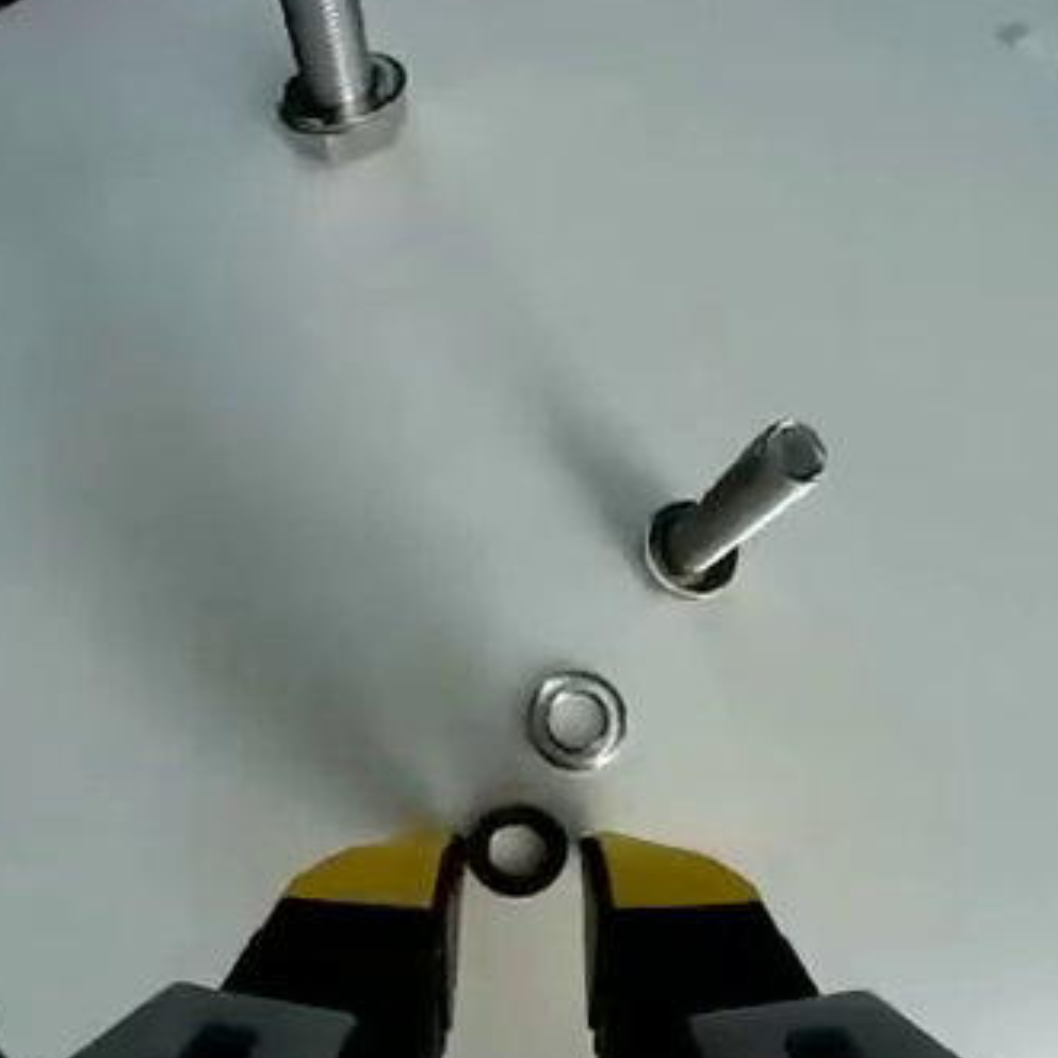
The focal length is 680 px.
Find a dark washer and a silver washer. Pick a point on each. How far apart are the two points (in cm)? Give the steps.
Dark washer: at (513, 851), depth: about 11.8 cm
Silver washer: at (576, 717), depth: about 12.4 cm
Gap across the image: about 2.8 cm
Depth gap = 12.4 - 11.8 = 0.6 cm
Total distance = sqrt(gap across the image^2 + depth gap^2) = sqrt(2.8^2 + 0.6^2) = 2.9 cm
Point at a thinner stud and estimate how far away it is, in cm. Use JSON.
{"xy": [733, 506], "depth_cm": 9.3}
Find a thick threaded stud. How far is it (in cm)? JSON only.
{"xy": [337, 49], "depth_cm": 12.5}
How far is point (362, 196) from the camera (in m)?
0.155
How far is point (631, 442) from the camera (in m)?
0.138
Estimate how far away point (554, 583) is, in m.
0.131
